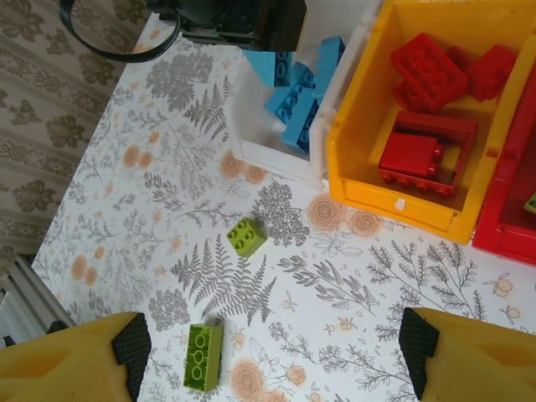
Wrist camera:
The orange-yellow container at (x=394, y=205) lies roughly 20.6cm from the fingertips.
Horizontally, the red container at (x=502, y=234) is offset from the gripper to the right.
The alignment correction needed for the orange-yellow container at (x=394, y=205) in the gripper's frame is 10.3cm right and 4.6cm down.
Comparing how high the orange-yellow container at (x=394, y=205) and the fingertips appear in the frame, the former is higher.
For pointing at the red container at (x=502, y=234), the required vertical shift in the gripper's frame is down.
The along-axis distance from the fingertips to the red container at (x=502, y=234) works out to 12.1cm.
